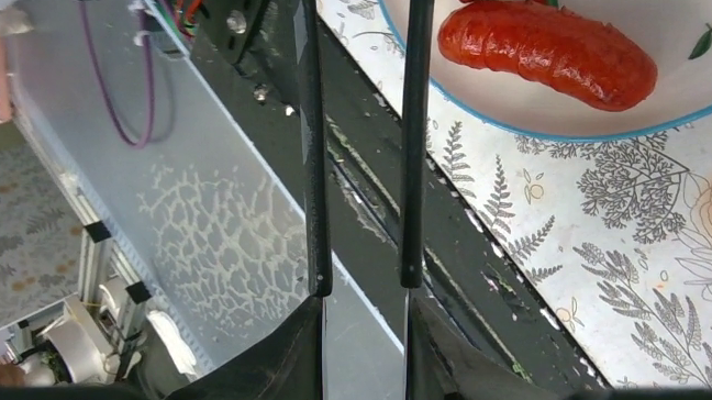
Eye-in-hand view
Lateral shift needed to align the end effector with the glossy red sausage at (523,37)?
=> Something like 63 mm to the right.
Moving forward 200 mm along where it's aimed, does the hand stay short of the glossy red sausage at (523,37)?
=> nope
fingertips—the white plate at (663,12) distance?
=> 158 mm.
